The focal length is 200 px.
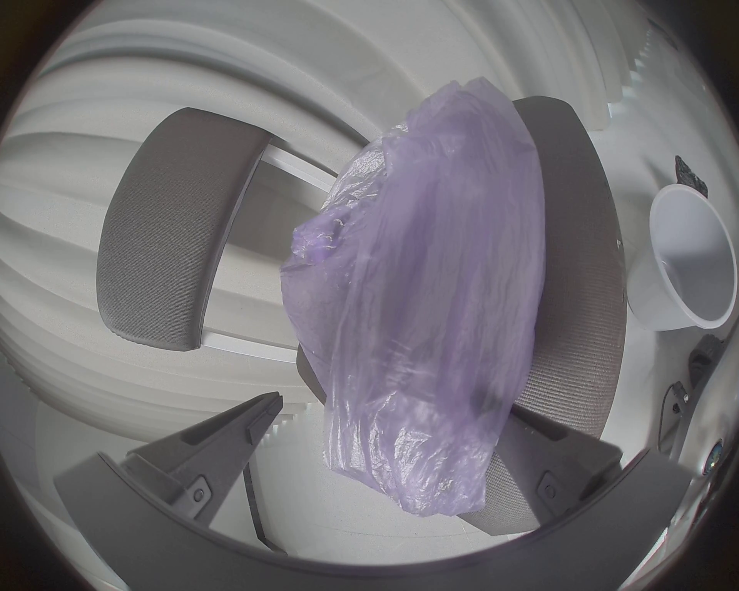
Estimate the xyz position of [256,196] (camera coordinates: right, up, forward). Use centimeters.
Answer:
(-23.1, 20.5, 35.1)

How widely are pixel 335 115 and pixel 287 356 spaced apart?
0.399m

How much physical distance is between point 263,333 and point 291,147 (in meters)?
0.487

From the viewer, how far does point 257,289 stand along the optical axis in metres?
0.479

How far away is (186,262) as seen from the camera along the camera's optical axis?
0.216m

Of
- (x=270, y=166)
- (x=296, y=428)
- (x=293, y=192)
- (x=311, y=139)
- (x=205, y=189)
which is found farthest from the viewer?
(x=296, y=428)

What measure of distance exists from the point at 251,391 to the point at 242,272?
56.1cm

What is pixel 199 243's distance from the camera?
22.5cm

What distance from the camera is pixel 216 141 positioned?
0.208m

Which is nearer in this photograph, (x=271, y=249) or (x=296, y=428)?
(x=271, y=249)

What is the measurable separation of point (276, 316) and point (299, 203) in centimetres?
32.7

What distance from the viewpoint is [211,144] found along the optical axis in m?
0.206

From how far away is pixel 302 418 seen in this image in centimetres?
97.3

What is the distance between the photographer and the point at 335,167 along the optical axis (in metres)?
0.327

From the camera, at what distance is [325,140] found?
26.9 cm

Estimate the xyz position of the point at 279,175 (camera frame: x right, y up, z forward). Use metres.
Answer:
(-0.177, 0.241, 0.340)

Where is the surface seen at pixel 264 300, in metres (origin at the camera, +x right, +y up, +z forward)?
(-0.289, -0.012, 0.514)

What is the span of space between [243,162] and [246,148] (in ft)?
0.080

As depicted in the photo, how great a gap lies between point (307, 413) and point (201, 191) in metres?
1.078

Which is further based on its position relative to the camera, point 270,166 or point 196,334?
point 270,166

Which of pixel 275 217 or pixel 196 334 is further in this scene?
pixel 275 217

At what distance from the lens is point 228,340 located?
0.932 feet

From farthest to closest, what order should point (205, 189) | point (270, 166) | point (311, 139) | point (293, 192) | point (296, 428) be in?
1. point (296, 428)
2. point (293, 192)
3. point (270, 166)
4. point (311, 139)
5. point (205, 189)
